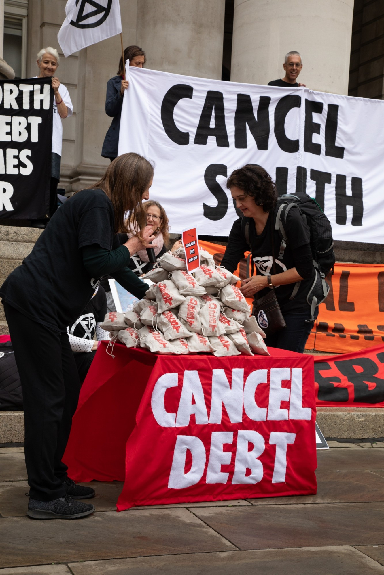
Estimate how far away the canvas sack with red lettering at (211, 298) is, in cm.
375.8
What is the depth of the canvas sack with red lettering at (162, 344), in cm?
353.1
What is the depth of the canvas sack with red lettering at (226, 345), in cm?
368.4
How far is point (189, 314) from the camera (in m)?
3.604
